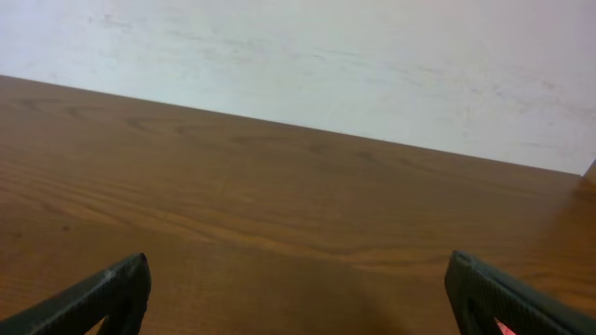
In the depth comparison of the surface at <507, 210> and the surface at <219, 88>, the closer one is the surface at <507, 210>.
Along the camera's viewing axis, the surface at <103, 180> is 0.380 metres out.
The surface at <511, 261> and the surface at <507, 210> sit about 0.120 metres from each other.
The 3D distance between the surface at <103, 180> and the surface at <291, 146> comes to 0.284 metres.
The estimated depth of the surface at <469, 39> from the camera is 0.499 metres.
The camera is separated from the surface at <524, 319> by 0.064 metres.
The distance from the camera to the surface at <511, 261> is 0.360 metres.
